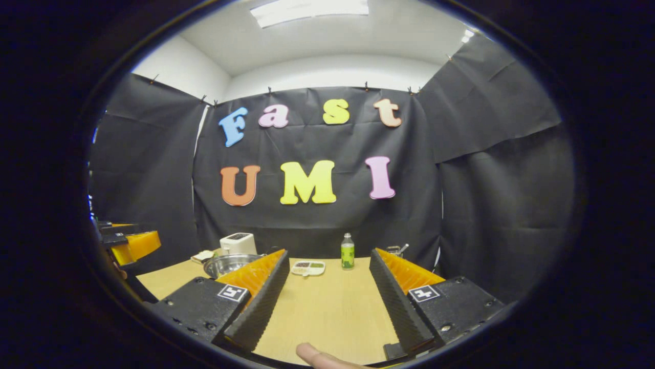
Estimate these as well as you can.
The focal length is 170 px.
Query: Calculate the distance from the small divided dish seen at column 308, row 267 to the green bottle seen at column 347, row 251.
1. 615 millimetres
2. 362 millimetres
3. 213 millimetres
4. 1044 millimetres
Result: 3.
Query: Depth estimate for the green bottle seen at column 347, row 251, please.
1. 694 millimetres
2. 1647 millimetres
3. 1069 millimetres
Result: 1.
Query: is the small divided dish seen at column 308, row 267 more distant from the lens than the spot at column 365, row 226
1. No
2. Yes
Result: 1.
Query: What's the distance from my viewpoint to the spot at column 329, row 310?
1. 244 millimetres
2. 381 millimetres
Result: 2.
